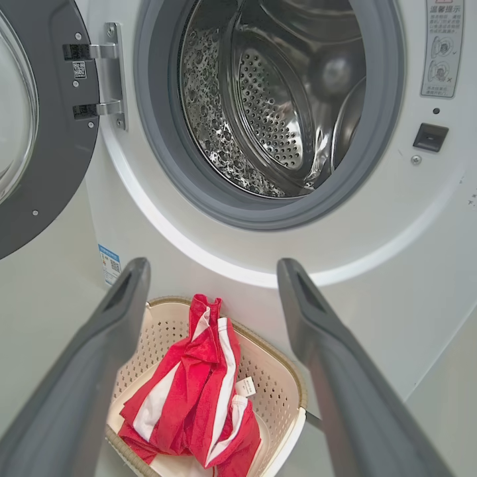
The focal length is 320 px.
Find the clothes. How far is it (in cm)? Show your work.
Location: (195, 398)
Edge pixels: (158, 364), (259, 430)
Apparent span = √((259 − 158)² + (430 − 364)²) = 121 px
True span ≈ 17.0 cm
Depth = focal length × true span / apparent span = 320 × 17.0 / 121 = 45.0 cm
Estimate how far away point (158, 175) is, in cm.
48.4
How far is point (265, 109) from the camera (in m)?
0.708
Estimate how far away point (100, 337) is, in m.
0.078
